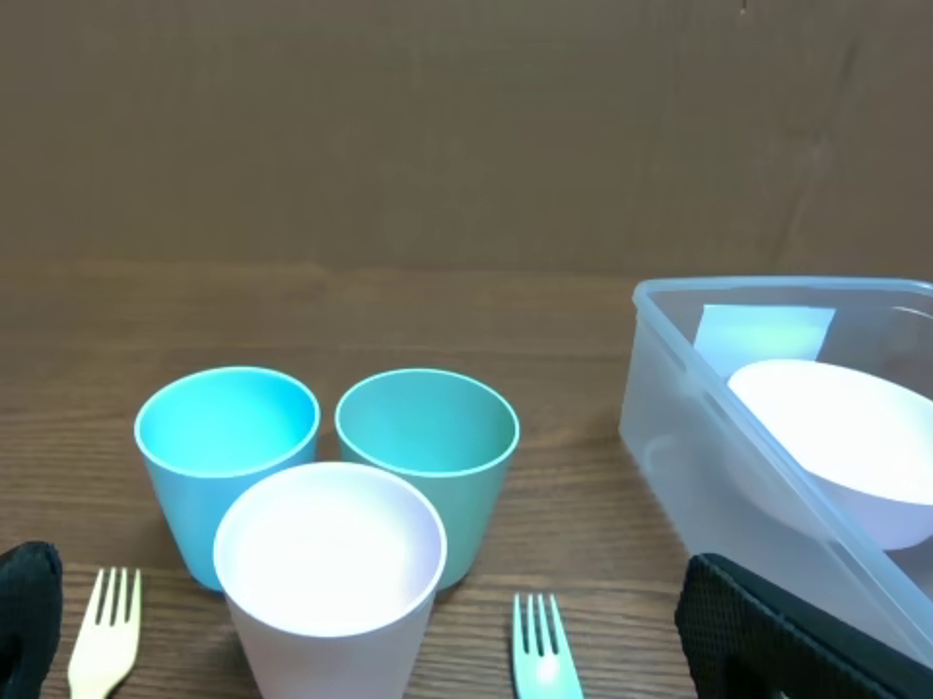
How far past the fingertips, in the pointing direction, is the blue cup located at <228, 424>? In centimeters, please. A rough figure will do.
18 cm.
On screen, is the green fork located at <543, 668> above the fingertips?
No.
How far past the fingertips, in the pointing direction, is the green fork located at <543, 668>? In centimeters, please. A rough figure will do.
10 cm.
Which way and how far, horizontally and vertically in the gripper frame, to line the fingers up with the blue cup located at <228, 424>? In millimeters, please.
70 mm left; 92 mm down.
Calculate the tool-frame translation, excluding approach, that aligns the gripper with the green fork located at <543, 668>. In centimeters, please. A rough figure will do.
7 cm right; 16 cm down.
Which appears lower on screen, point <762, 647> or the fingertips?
Point <762, 647>.
